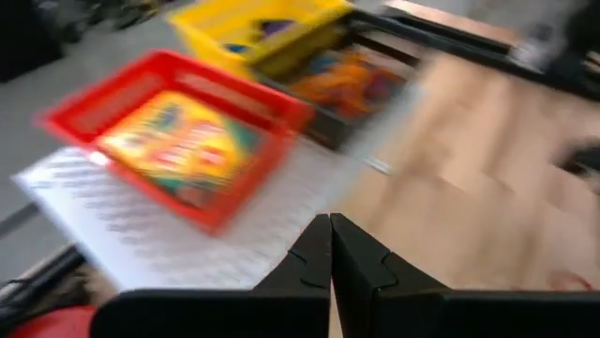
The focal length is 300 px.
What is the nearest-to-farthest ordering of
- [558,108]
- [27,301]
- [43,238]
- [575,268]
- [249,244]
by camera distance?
[249,244] → [27,301] → [575,268] → [558,108] → [43,238]

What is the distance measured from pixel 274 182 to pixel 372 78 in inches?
5.63

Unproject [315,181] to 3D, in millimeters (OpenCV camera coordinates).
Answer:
(10, 8, 247)

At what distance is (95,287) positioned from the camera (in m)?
0.32

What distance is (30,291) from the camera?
1.003ft

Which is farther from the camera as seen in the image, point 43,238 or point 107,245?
point 43,238

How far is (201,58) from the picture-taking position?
0.31m

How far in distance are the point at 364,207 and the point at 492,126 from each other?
275 mm

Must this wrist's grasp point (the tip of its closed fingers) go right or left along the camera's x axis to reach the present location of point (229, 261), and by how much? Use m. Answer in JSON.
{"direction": "left", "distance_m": 0.060}

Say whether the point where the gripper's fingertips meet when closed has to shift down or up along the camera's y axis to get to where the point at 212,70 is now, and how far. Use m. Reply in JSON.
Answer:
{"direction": "up", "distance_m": 0.104}

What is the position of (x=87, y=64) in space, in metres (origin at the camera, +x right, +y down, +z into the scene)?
(-1.556, -0.779, 2.173)

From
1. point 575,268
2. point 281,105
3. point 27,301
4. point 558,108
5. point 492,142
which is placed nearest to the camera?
point 281,105

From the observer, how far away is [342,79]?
11.64 inches

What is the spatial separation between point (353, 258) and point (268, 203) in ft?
0.55

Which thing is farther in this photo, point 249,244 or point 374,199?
point 374,199

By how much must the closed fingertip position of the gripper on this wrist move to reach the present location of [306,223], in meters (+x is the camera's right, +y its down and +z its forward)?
(-0.008, 0.019, 0.115)

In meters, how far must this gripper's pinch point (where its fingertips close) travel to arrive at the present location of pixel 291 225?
0.12

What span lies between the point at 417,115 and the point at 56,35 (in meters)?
2.77

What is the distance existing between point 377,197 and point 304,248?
34.0 cm

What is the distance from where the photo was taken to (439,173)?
16.81 inches

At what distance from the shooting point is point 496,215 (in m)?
0.38

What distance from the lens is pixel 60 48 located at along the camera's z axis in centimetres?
219.0

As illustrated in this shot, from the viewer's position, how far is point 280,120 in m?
0.24

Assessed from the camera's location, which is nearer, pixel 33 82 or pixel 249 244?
pixel 249 244

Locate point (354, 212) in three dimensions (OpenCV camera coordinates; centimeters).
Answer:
(6.7, 5.2, 38.8)

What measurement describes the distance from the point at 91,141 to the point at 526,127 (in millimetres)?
587

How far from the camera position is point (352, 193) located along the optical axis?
407mm
